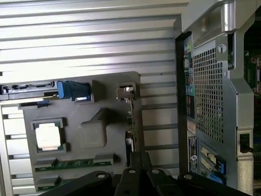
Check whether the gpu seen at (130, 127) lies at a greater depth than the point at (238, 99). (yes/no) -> yes
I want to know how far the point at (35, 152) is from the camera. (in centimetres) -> 33.1 cm
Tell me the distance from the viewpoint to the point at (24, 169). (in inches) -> 13.9 in
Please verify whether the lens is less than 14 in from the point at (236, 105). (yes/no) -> yes
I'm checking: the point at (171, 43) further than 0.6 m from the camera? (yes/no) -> no
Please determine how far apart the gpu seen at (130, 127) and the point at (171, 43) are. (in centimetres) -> 17.7 cm
